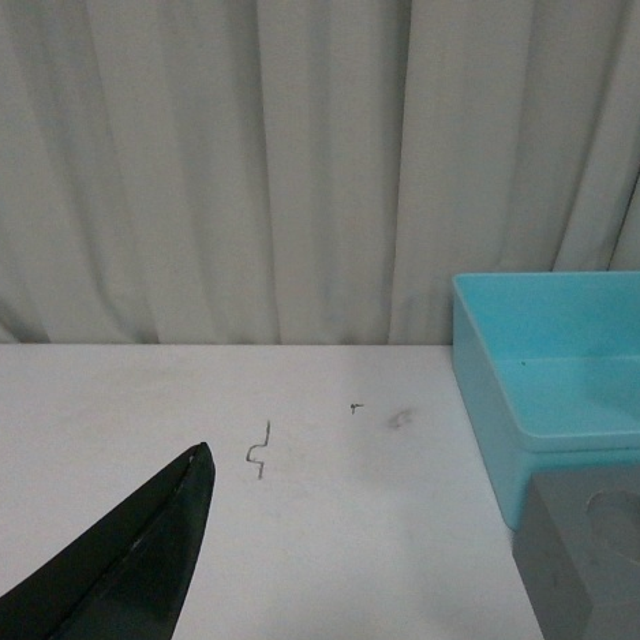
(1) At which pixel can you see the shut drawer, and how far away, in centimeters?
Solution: no shut drawer in this image
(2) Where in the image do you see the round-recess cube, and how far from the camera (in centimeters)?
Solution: (607, 568), 28.1 centimeters
